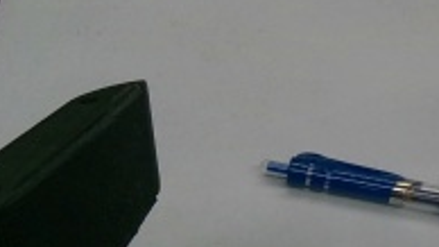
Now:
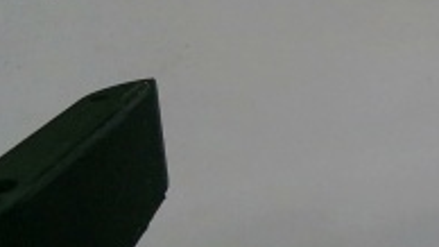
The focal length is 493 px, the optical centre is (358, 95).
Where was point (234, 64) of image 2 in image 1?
[304, 53]
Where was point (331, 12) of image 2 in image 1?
[397, 14]
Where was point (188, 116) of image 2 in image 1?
[260, 97]
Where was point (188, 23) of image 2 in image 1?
[260, 9]
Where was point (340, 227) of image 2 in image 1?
[408, 220]
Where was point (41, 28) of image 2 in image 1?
out of view
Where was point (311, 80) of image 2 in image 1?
[378, 76]
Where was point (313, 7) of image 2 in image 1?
[379, 7]
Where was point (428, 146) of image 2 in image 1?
out of view
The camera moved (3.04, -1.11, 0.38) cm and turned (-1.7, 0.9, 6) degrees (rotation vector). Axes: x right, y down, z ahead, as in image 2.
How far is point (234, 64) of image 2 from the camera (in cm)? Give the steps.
Same point in image 1: (304, 53)
Lens distortion: small
Corrected for the turn = (304, 53) rotated by (1.7, -0.9, -6) degrees = (291, 44)
Disparity in x = 291 − 234 = 57 px
Pixels from centre = 291 − 358 = -67 px
Depth = (focal length × move right − pixels from centre × move ahead) / disparity = (493 × 3.04 − (-67) × 0.38) / 57 = (1498.72 − (-25.46)) / 57 = 1524.18 / 57 = 26.7 cm
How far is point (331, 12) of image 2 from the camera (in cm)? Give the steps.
Same point in image 1: (397, 14)
Lens distortion: small
Corrected for the turn = (397, 14) rotated by (1.7, -0.9, -6) degrees = (380, -4)
Disparity in x = 380 − 331 = 49 px
Pixels from centre = 380 − 358 = 22 px
Depth = (focal length × move right − pixels from centre × move ahead) / disparity = (493 × 3.04 − 22 × 0.38) / 49 = (1498.72 − 8.36) / 49 = 1490.36 / 49 = 30.4 cm
